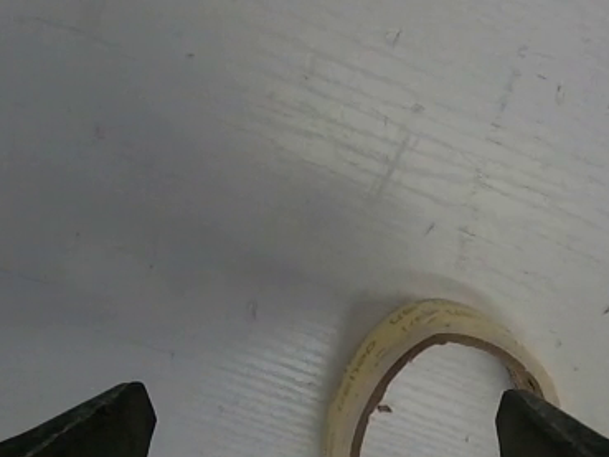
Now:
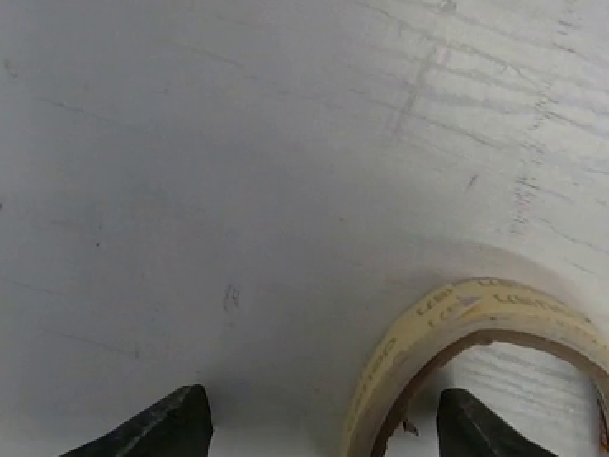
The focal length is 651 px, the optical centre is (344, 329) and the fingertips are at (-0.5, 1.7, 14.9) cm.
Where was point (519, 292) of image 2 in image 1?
[462, 309]
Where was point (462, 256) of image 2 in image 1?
[422, 282]
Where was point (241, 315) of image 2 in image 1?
[257, 324]
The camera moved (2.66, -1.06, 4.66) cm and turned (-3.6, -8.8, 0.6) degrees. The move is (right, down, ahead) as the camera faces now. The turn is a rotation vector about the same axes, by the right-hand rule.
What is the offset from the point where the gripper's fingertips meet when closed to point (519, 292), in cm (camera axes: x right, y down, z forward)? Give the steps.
Same point in image 1: (462, 309)
Lens distortion: small
Corrected for the turn = (462, 309) rotated by (3.6, 8.8, -0.6) degrees = (569, 264)
Parallax in x = 569 - 519 = 50 px
Pixels from centre = 569 - 344 = 225 px
Depth = (focal length * move right - pixels from centre * move ahead) / parallax = (651 * 2.66 - 225 * 4.66) / 50 = (1731.66 - 1048.5) / 50 = 683.16 / 50 = 13.7 cm
Right of the camera = (x - centre x) * depth / focal length = (519 - 344) * 13.7 / 651 = 3.7 cm
Down from the camera = (y - centre y) * depth / focal length = (292 - 329) * 13.7 / 651 = -0.8 cm
Offset = (right, down, depth) - fingertips = (3.7, -0.8, 13.7) - (-0.5, 1.7, 14.9) = (4.2, -2.5, -1.2) cm
Between the fingers? no
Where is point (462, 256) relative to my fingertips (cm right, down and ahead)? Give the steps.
Same point in image 1: (422, 282)
Lens distortion: small
Corrected for the turn = (422, 282) rotated by (3.6, 8.8, -0.6) degrees = (526, 237)
Parallax in x = 526 - 462 = 64 px
Pixels from centre = 526 - 344 = 182 px
Depth = (focal length * move right - pixels from centre * move ahead) / parallax = (651 * 2.66 - 182 * 4.66) / 64 = (1731.66 - 848.12) / 64 = 883.54 / 64 = 13.8 cm
Right of the camera = (x - centre x) * depth / focal length = (462 - 344) * 13.8 / 651 = 2.5 cm
Down from the camera = (y - centre y) * depth / focal length = (256 - 329) * 13.8 / 651 = -1.5 cm
Offset = (right, down, depth) - fingertips = (2.5, -1.5, 13.8) - (-0.5, 1.7, 14.9) = (3.0, -3.2, -1.1) cm
Between the fingers? no
